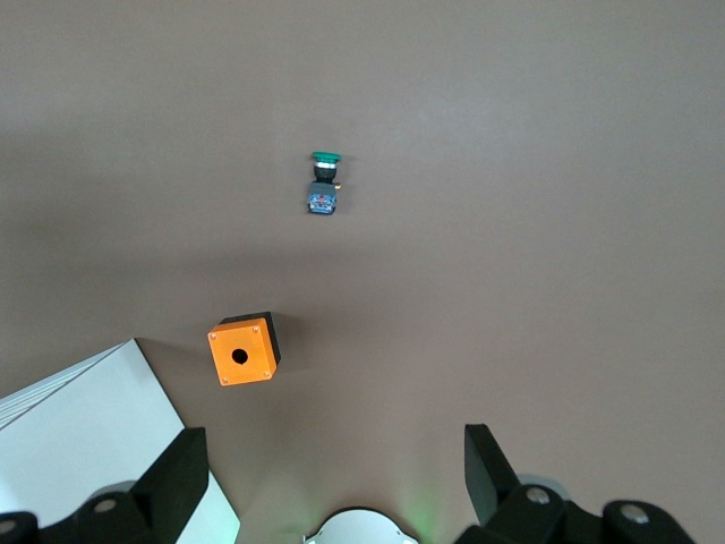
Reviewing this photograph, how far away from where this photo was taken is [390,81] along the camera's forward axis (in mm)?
562

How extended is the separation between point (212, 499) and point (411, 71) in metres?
0.684

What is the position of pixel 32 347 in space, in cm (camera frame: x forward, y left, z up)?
(65.7, 50.3, -11.1)

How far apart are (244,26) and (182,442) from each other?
0.563 meters

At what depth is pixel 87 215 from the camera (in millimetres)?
612

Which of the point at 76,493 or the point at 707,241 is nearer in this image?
the point at 76,493

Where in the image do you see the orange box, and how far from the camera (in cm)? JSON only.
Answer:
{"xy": [241, 353], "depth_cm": 59.4}

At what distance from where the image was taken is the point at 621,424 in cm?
66.1

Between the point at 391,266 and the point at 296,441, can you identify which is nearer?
the point at 391,266

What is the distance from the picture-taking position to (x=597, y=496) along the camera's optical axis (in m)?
0.690

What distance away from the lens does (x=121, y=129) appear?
0.585 metres

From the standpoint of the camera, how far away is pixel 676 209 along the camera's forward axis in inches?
23.14

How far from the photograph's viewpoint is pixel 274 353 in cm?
62.4

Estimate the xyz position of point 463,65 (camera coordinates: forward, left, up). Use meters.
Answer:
(0.555, -0.126, 0.266)

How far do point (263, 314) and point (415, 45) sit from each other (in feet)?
1.359

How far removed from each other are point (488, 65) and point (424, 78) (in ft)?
0.273

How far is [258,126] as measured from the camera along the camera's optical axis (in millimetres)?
579

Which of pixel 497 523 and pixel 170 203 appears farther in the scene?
pixel 170 203
